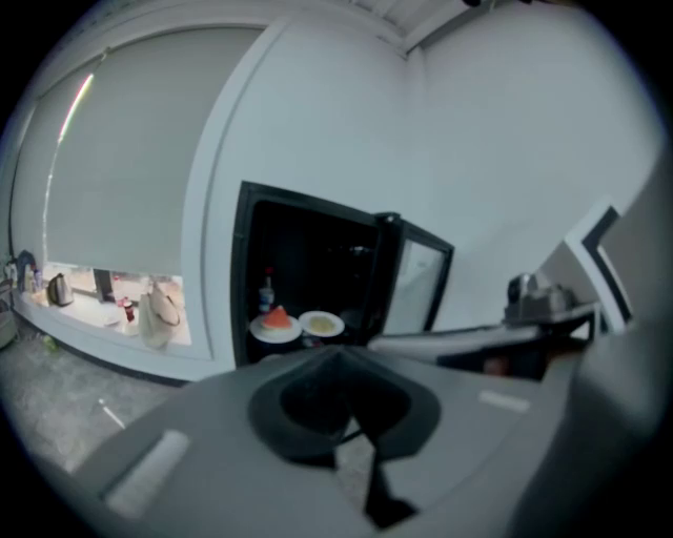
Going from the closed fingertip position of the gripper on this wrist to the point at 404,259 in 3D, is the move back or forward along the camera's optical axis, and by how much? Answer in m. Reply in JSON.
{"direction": "forward", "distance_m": 0.347}

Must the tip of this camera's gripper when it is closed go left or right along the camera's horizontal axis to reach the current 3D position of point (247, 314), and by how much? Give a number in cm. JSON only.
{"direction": "left", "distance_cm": 23.0}

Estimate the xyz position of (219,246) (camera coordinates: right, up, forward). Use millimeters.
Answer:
(-505, 97, 575)

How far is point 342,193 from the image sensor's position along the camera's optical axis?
2.365 ft

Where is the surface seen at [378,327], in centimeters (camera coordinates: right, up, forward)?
(11.1, -16.4, 42.4)

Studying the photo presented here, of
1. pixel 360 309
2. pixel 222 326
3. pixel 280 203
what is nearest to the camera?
pixel 280 203

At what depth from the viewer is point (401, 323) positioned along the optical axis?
54.6 cm

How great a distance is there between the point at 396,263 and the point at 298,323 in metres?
0.355

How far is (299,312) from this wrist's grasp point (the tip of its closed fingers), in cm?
63.3

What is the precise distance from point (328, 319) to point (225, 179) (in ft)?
2.329

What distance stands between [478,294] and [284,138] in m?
1.047

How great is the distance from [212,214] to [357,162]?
28.15 inches

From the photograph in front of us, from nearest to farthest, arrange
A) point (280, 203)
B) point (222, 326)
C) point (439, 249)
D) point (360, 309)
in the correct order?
point (280, 203)
point (360, 309)
point (439, 249)
point (222, 326)

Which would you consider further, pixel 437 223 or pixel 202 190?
pixel 437 223

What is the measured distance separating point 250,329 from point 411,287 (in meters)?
0.529

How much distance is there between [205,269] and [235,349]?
458 mm

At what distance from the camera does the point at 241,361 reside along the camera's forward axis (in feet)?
1.067

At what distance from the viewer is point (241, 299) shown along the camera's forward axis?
0.306 m

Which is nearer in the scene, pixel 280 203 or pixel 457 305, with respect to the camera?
pixel 280 203

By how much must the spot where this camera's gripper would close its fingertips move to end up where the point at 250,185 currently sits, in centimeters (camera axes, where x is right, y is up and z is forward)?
(-18.2, 22.0, 16.0)

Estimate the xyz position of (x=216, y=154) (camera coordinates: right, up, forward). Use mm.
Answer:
(-511, 479, 476)

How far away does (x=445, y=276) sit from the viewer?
593 millimetres

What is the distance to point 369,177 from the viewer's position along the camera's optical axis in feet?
2.469

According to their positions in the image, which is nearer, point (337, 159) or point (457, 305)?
point (457, 305)

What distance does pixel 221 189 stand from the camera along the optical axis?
53.0 cm

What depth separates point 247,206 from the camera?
27.7 cm

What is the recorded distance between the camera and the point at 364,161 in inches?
28.52
